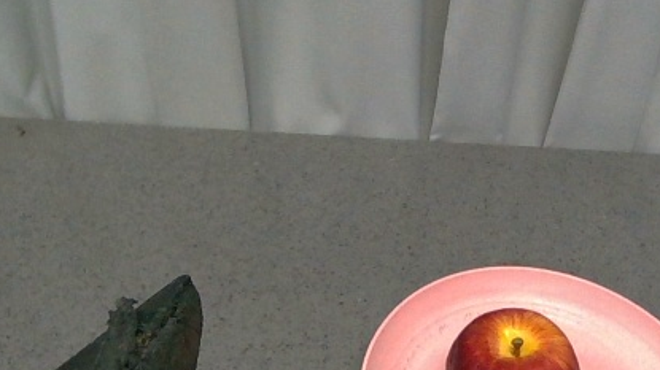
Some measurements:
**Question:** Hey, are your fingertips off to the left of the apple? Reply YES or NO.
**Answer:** YES.

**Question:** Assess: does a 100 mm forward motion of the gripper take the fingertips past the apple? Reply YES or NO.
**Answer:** NO.

